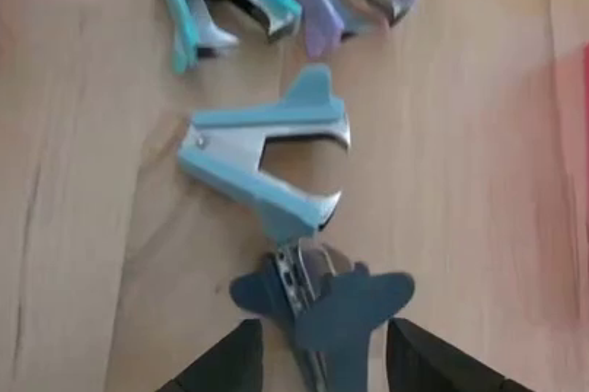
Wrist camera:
Query: how to center the jaws on the pale blue staple remover at column 203, row 41? left or right, up or down, how much
Use cm.
Result: 3.7 centimeters to the left, then 6.8 centimeters up
Query: Along the gripper's forward direction, how far do the fingertips have left to the pale blue staple remover at column 203, row 41 in cm?
Result: 7.0 centimeters
